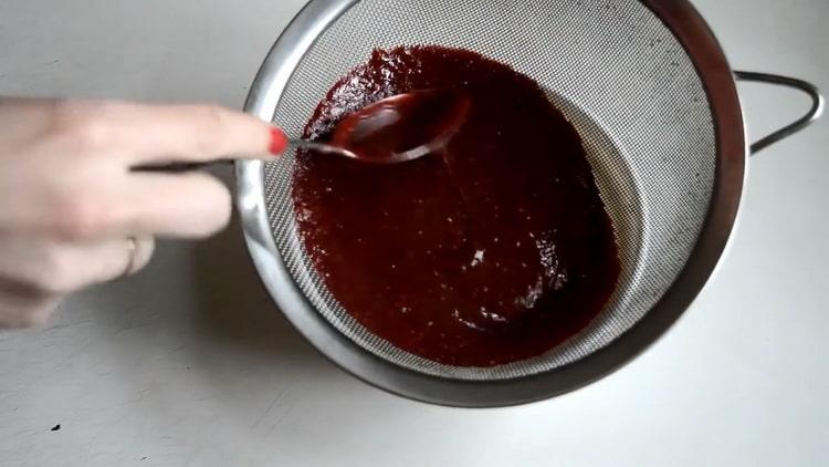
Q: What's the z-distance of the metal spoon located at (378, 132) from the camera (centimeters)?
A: 47.6 cm
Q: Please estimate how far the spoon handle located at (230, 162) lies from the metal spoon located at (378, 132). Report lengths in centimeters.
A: 8.9 cm
